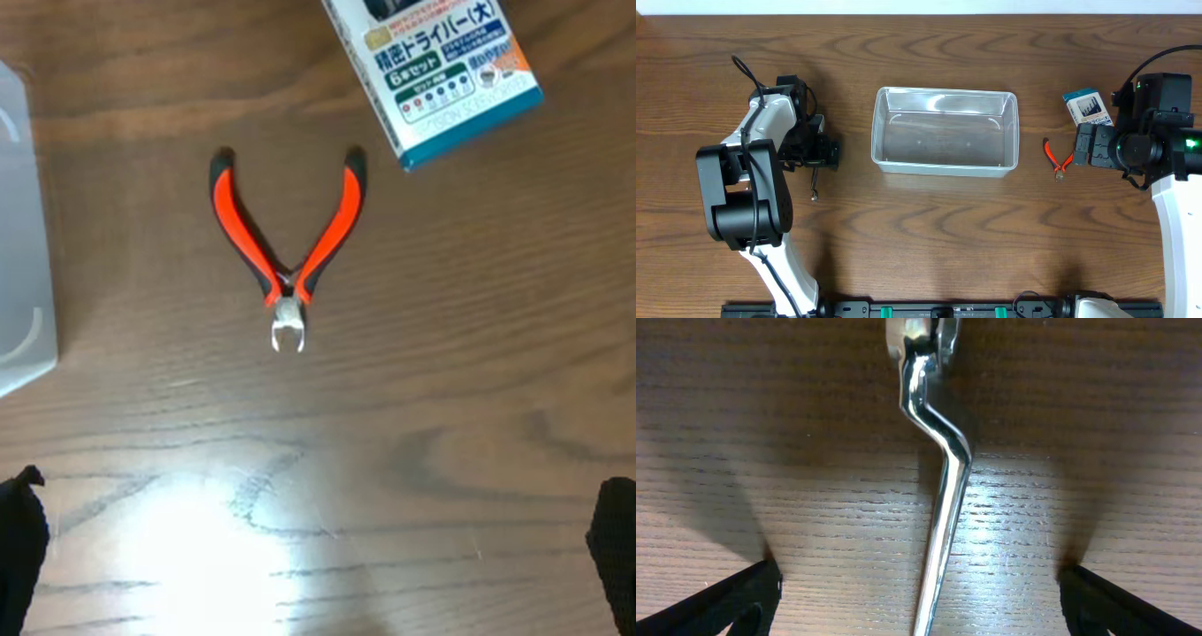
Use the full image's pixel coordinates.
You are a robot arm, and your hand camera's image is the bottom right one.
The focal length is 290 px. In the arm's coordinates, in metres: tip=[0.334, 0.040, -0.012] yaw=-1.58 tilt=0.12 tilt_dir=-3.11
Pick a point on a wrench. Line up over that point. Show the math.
Wrench: at (944, 486)
Spot straight below the gripper: (918, 576)
Error right in the image ≈ 0.007 m
Error up in the image ≈ 0.038 m
Image right, in the arm's axes = (cos(yaw), sin(yaw)) = (cos(-1.58), sin(-1.58)) = (-0.009, -1.000)
Image up, in the arm's axes = (-sin(yaw), cos(yaw)) = (1.000, -0.009)
Move = error right × image right + error up × image up = 0.007 × (-0.009, -1.000) + 0.038 × (1.000, -0.009) = (0.038, -0.007) m
Target = tip + move = (0.334, 0.040) + (0.038, -0.007) = (0.372, 0.033) m
Length of the move = √(0.038² + (-0.007)²) = 0.039 m
Lined up to begin with (within 0.02 m)? 0.039 ≥ 0.02, so no
